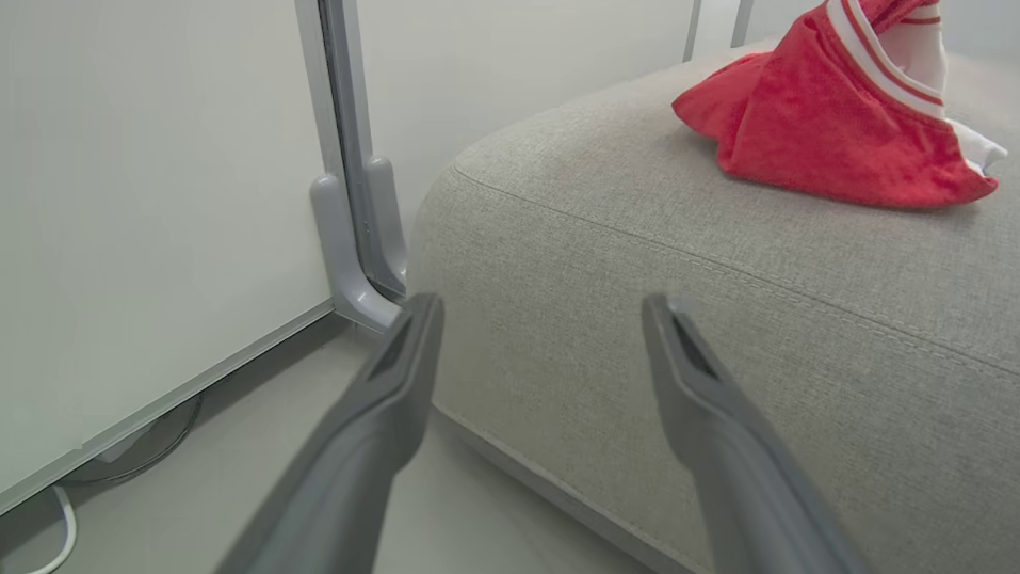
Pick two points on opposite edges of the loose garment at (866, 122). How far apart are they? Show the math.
True span ≈ 13.2 cm
Edge pixels: (787, 31), (940, 208)
Span in pixels = √((940 - 787)² + (208 - 31)²) = 234 px
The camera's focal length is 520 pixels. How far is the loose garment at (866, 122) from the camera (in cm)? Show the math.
Depth = focal length · true span / span in pixels = 520 · 13.2 / 234 = 29.3 cm
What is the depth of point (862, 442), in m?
0.253
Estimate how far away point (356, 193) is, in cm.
65.3
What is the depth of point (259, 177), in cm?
53.0
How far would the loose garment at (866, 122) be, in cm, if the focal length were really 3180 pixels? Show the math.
Depth = focal length · true span / span in pixels = 3180 · 13.2 / 234 = 179.4 cm
